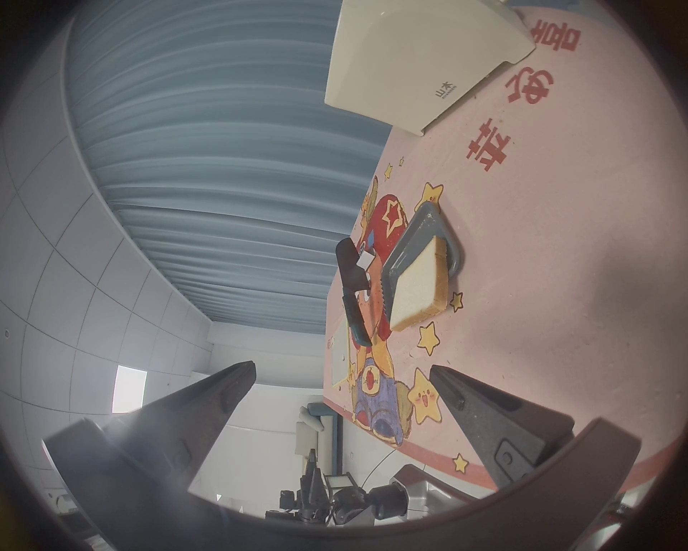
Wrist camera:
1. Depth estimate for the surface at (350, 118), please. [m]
0.695 metres.
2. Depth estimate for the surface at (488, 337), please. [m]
0.121 metres.
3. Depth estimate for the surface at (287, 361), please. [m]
3.631 metres.
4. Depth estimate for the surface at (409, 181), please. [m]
0.280 metres.
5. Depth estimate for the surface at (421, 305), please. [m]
0.166 metres.
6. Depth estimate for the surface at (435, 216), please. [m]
0.193 metres.
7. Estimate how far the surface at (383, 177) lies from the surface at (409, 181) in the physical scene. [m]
0.143 metres.
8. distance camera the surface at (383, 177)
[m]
0.401 metres.
